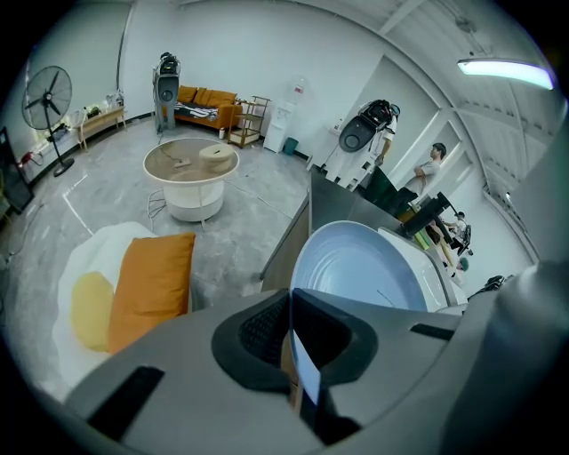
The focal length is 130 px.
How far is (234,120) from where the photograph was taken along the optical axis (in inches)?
73.88

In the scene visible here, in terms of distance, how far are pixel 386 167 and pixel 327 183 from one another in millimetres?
3053

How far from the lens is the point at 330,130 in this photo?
5.416 feet

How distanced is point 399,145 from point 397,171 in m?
0.57

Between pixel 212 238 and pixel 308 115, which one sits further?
pixel 308 115

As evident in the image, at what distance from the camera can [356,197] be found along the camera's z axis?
0.34 metres

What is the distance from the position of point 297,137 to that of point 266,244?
6.973ft

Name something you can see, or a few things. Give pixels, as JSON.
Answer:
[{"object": "plate", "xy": [360, 267]}]

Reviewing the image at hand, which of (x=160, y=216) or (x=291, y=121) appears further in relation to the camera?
(x=291, y=121)

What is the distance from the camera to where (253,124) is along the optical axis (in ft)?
6.73

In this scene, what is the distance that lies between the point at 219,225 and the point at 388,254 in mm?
992

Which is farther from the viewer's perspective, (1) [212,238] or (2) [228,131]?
(2) [228,131]

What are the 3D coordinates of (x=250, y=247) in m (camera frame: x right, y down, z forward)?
(-0.248, 0.164, 0.915)

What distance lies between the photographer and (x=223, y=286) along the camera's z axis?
0.69 metres

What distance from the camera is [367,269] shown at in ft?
0.52

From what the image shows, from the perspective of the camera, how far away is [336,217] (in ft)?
0.79

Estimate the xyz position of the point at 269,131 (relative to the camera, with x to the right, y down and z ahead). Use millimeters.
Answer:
(-253, -1491, 1881)

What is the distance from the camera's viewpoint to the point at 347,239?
0.16 metres
